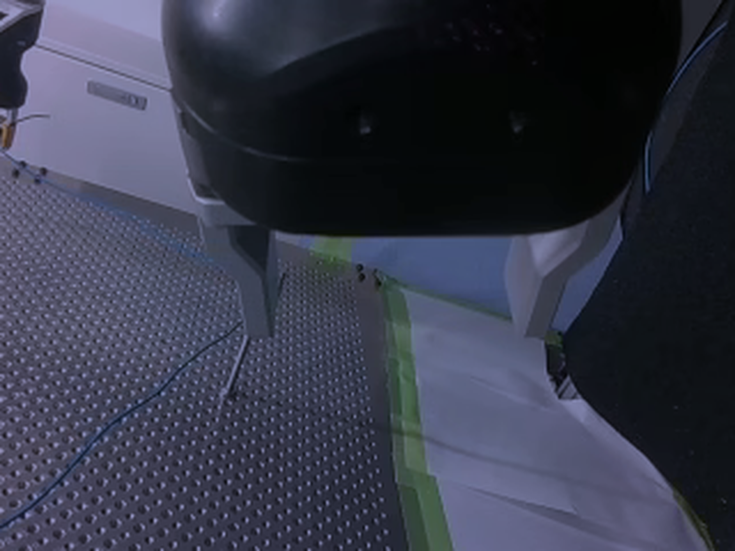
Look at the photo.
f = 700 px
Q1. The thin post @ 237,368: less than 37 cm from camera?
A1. no

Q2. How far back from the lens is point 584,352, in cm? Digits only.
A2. 114

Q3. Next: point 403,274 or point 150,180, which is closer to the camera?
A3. point 403,274

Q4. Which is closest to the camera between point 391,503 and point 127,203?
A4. point 391,503

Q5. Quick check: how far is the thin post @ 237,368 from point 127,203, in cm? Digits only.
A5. 42

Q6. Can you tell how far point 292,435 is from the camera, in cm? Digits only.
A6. 74

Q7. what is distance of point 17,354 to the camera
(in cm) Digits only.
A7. 69

